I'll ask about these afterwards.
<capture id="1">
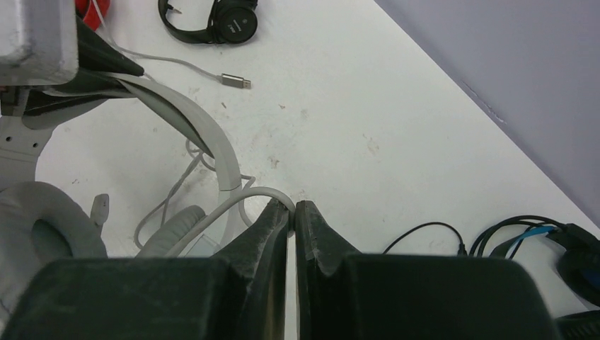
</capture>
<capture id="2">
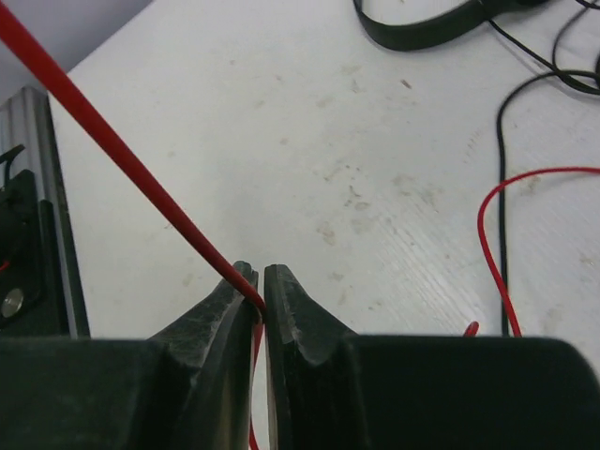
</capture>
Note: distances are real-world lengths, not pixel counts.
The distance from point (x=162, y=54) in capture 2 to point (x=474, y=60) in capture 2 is 36.0 cm.
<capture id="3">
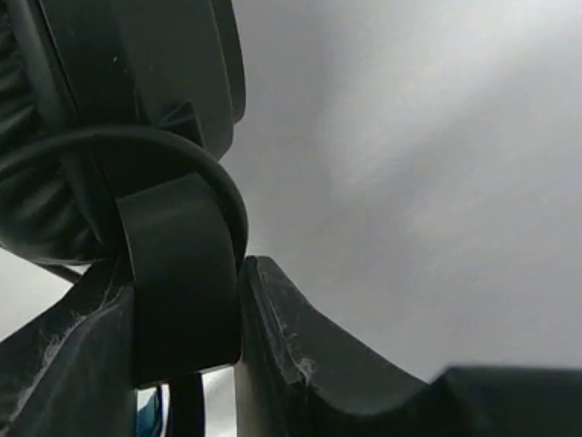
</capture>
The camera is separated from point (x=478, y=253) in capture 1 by 46.0 cm.
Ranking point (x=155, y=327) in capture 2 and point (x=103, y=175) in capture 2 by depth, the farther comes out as point (x=103, y=175) in capture 2.
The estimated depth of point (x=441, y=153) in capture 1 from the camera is 50.4 cm.
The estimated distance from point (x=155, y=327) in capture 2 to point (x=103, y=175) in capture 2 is 20.5 cm.
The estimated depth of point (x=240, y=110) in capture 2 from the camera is 39.5 cm.
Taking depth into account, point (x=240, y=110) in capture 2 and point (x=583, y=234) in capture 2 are 29.2 cm apart.
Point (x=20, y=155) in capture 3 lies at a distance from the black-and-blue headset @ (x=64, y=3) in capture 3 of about 2.6 cm.
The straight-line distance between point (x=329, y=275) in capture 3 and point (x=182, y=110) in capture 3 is 8.9 cm.
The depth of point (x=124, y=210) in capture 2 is 40.0 cm.
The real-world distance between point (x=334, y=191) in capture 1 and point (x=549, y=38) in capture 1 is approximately 34.9 cm.
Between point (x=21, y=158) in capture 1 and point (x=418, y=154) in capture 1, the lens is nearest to point (x=21, y=158) in capture 1.
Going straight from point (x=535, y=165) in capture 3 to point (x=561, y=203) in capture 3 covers 1.1 cm.
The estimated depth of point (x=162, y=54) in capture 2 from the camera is 49.2 cm.
